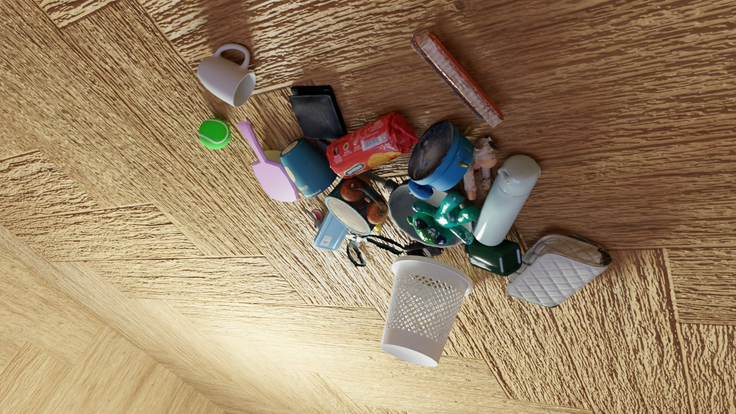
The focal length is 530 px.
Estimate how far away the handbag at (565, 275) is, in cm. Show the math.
Edges: (513, 297), (588, 240)
True size parallel to the image plane ~ 19.1 cm
Apparent size = sqrt((588 - 513)**2 + (297 - 240)**2) = 94 px
Distance = focal length * true size / apparent size = 530 * 19.1 / 94 = 107.7 cm
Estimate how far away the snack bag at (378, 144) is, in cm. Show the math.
Edges: (330, 167), (411, 126)
True size parallel to the image plane ~ 16.4 cm
Apparent size = sqrt((411 - 330)**2 + (167 - 126)**2) = 91 px
Distance = focal length * true size / apparent size = 530 * 16.4 / 91 = 95.5 cm
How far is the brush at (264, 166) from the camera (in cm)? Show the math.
Edges: (238, 122), (289, 202)
True size parallel to the image plane ~ 20.3 cm
Apparent size = sqrt((289 - 238)**2 + (202 - 122)**2) = 95 px
Distance = focal length * true size / apparent size = 530 * 20.3 / 95 = 113.3 cm
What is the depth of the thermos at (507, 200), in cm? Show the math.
Edges: (527, 155), (481, 243)
True size parallel to the image plane ~ 18.1 cm
Apparent size = sqrt((527 - 481)**2 + (243 - 155)**2) = 99 px
Distance = focal length * true size / apparent size = 530 * 18.1 / 99 = 96.9 cm
